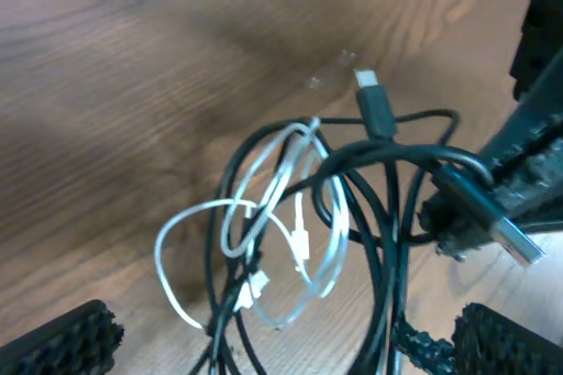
Query: Would lining up on the USB-C plug near (375, 101) mean heading right? (Y/N)
Result: Y.
Query: Is moving up or moving down in the wrist cam view what aims the gripper at the USB-C plug near (375, 101)? Reply in plain English.
Result: Up, in its own frame.
Query: how far is the hand from the USB-A plug near (506, 233) at the finger tips
Answer in mm. Reply in plain English.
Result: About 66mm.
